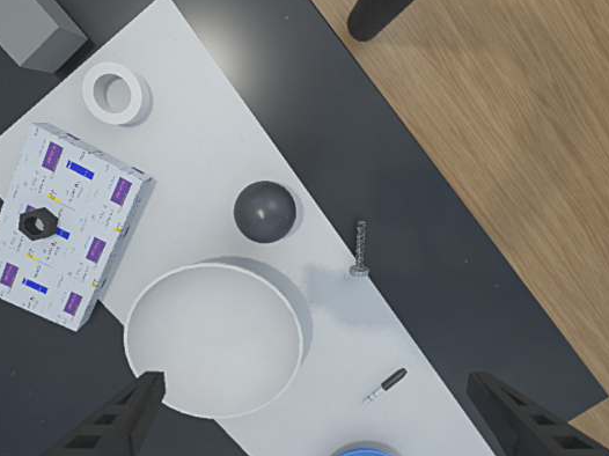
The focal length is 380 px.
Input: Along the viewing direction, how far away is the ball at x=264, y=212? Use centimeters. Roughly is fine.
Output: Somewhere near 31 cm.
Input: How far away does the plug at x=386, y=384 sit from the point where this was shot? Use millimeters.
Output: About 420 mm.
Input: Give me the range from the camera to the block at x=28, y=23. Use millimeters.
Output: The camera is 273 mm from the block at x=28, y=23.
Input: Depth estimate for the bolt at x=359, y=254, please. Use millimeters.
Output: It's about 371 mm away.
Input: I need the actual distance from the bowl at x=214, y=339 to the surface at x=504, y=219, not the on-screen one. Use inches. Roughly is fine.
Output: ~42 in
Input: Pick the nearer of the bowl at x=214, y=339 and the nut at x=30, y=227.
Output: The closer one is the nut.
